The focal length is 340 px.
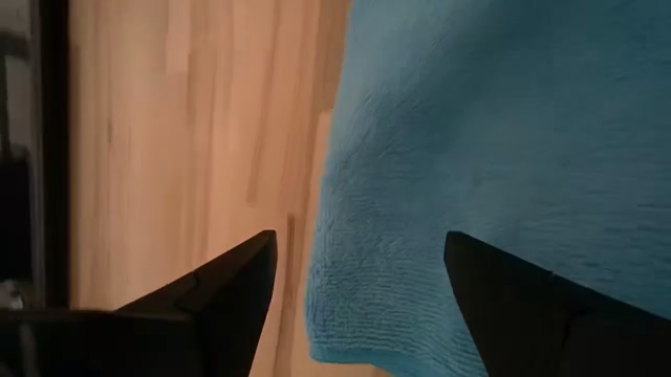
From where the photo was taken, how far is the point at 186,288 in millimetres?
67

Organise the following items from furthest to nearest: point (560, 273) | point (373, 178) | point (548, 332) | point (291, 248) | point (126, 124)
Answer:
point (126, 124), point (291, 248), point (373, 178), point (560, 273), point (548, 332)

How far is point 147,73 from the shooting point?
219 mm

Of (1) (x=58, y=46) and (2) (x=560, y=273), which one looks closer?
(2) (x=560, y=273)

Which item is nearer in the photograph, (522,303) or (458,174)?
(522,303)

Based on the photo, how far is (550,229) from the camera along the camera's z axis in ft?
0.34

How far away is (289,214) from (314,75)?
0.220ft

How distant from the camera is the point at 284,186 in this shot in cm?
16.9

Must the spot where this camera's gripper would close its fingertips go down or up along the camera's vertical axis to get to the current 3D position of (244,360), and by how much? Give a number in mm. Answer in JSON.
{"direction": "down", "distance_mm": 21}

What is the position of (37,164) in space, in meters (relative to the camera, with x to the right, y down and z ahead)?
(-0.245, -0.021, 0.273)

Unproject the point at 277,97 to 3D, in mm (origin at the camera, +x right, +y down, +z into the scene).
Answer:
(-30, -46, 168)

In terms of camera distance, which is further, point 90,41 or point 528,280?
point 90,41

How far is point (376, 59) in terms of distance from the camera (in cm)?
12.9

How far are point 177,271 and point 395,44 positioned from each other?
0.19 m

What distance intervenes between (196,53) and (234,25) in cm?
3.2

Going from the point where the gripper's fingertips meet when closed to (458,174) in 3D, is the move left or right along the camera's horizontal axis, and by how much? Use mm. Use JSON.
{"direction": "right", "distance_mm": 32}

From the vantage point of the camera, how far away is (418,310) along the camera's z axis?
125mm

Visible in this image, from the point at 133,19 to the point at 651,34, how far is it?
266 mm

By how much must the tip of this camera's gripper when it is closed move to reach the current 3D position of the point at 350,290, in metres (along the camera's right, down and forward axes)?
(-0.005, 0.022, 0.031)

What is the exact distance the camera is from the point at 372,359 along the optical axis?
135 millimetres

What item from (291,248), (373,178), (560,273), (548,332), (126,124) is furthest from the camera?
(126,124)

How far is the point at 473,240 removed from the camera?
9.6 centimetres

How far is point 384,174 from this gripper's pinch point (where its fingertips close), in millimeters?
35

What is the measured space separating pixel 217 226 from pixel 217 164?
0.117 feet

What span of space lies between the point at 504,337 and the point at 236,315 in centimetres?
6.1

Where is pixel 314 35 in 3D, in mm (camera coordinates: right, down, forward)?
(-11, -72, 155)

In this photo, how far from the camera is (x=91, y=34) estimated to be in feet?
0.82
